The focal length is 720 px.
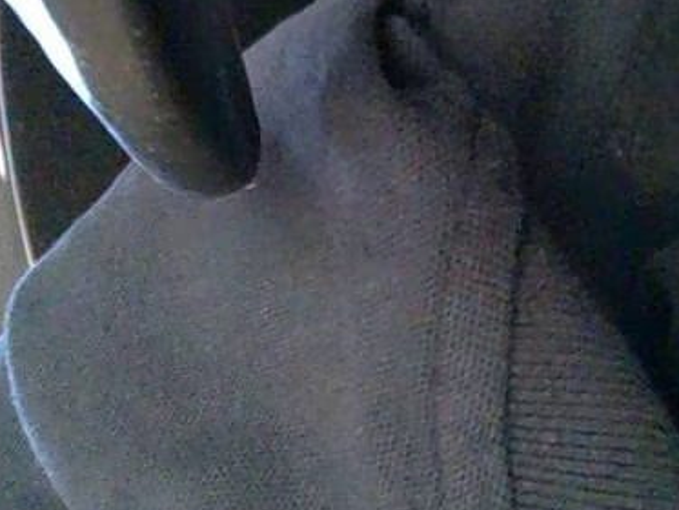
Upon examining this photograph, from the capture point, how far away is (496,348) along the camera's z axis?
0.260 ft

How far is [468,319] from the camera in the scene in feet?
0.267

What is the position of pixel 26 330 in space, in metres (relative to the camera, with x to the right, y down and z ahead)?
(-0.052, 0.013, 0.128)

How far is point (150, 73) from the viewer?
0.242 feet

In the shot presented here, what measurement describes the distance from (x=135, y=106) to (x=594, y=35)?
58mm

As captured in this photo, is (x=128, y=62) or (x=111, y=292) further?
(x=111, y=292)

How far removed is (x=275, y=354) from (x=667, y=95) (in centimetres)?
6.2

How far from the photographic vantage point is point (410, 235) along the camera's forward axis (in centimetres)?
8.7

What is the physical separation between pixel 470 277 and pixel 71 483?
7.5 centimetres

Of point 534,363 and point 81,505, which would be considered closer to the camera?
point 534,363

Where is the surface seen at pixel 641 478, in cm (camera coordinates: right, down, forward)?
(3.1, 2.3, 7.2)

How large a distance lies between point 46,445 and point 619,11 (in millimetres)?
108

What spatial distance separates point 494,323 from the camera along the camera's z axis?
0.080 meters

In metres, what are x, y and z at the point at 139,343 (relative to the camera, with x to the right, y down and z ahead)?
(-0.031, 0.014, 0.117)

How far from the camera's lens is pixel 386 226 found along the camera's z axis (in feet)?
0.294

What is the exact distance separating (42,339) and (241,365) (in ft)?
0.130

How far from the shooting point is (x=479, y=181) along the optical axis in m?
0.086

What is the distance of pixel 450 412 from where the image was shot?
0.080 metres

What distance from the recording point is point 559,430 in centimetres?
7.5

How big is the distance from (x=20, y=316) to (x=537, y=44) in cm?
9.5

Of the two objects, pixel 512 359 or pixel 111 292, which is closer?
pixel 512 359
